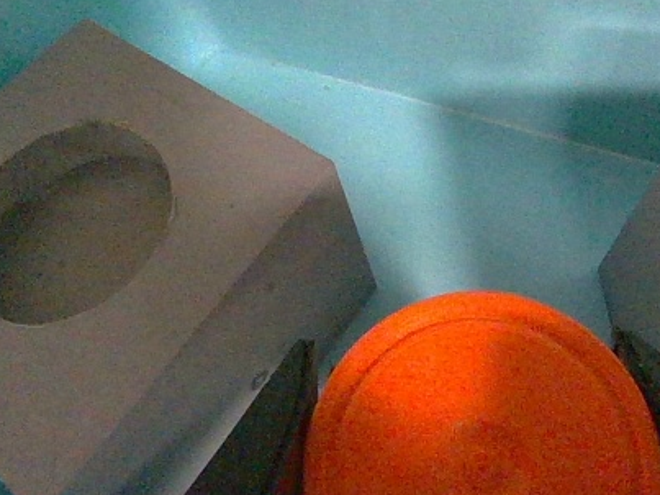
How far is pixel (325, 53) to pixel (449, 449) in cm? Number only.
18.9
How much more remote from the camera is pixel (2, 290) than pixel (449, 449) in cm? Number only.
6.8
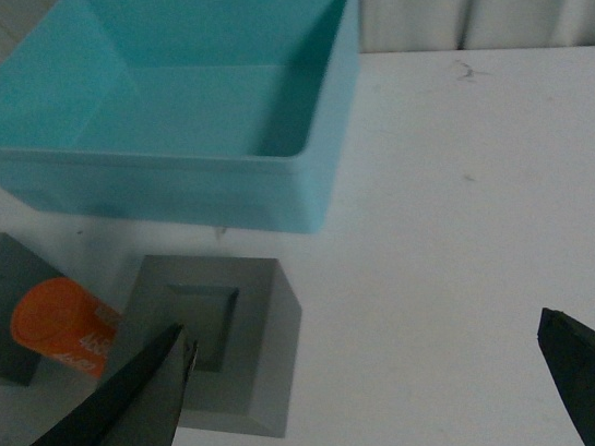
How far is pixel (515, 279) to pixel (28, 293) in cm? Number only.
33.3
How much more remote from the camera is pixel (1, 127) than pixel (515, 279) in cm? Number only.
9.2
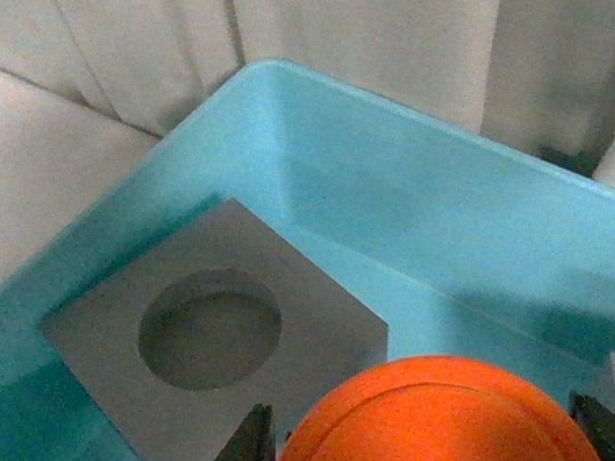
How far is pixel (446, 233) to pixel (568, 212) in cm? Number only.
6.1
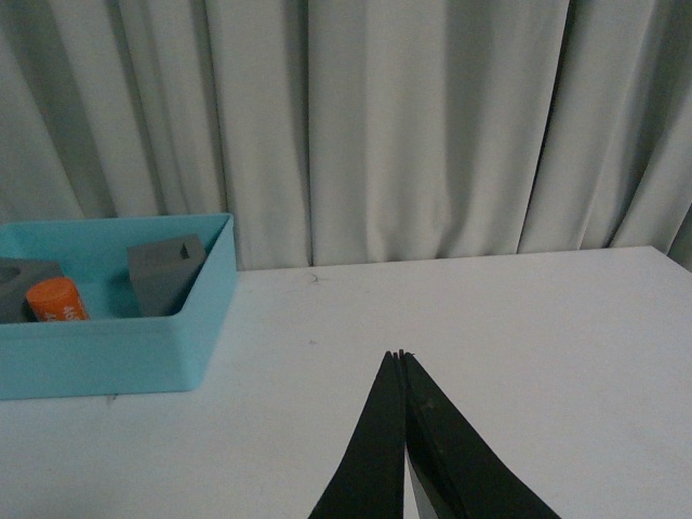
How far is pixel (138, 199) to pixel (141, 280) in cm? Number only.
15.1
